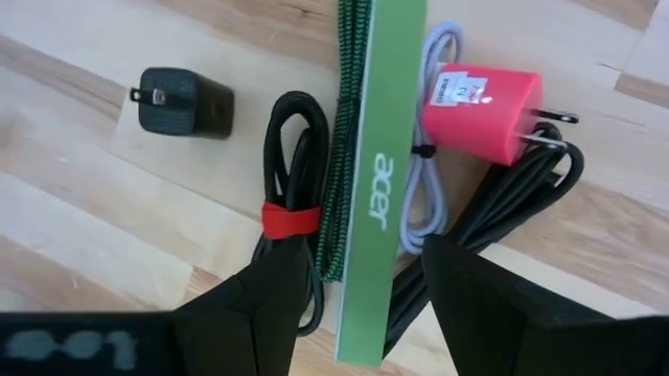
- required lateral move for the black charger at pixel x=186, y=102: Left
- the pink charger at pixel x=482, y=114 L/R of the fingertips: Right
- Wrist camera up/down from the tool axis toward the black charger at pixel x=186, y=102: Up
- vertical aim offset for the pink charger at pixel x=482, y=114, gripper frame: Up: 1.5in
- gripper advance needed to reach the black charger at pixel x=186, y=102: 2.7in
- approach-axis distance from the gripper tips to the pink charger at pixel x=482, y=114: 1.6in
